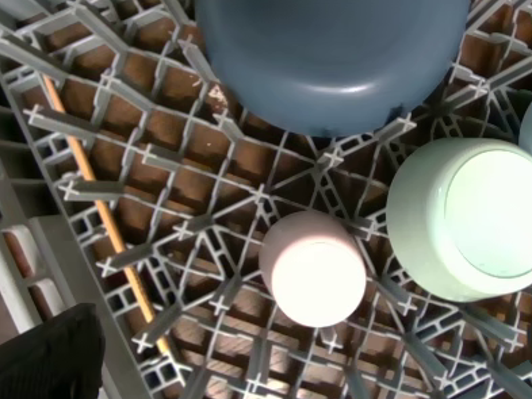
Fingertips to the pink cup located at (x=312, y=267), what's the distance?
about 6.7 inches
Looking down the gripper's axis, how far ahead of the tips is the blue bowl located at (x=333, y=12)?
about 8.9 inches
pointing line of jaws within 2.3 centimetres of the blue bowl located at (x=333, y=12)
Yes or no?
no
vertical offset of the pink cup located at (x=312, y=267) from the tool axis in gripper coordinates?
down by 3.4 inches
